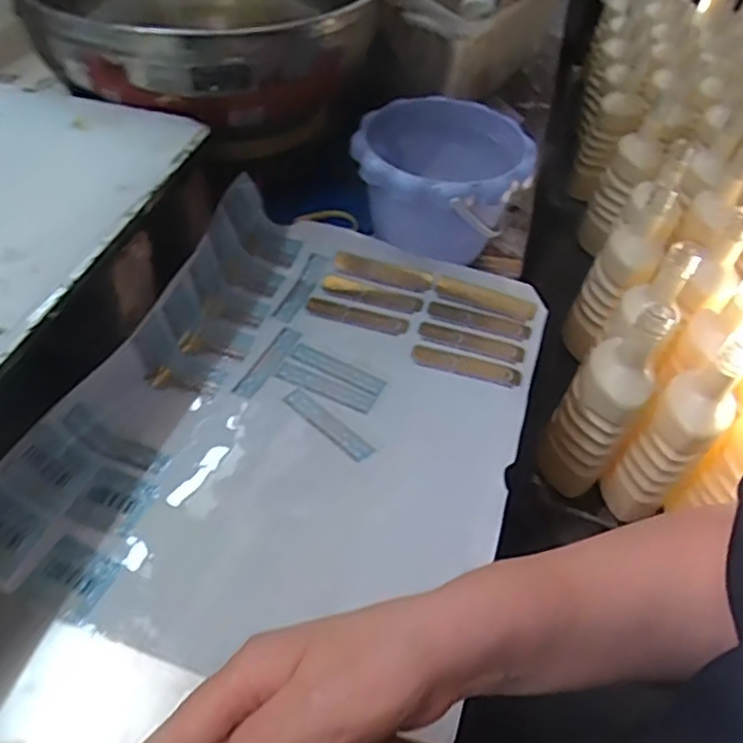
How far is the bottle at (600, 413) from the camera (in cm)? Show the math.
Edge pixels: (663, 305), (550, 486)
Real size ≈ 22.7 cm
Apparent size = √((663 − 550)² + (486 − 305)²) = 213 px
Focal length ≈ 650 px
Distance from the camera = focal length × real size ÷ apparent size = 650 × 22.7 ÷ 213 = 69.3 cm
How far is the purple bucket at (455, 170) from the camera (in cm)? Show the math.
Edge pixels: (349, 153), (537, 153)
Real size ≈ 17.7 cm
Apparent size = 537 − 349 = 188 px
Distance from the camera = focal length × real size ÷ apparent size = 650 × 17.7 ÷ 188 = 61.2 cm
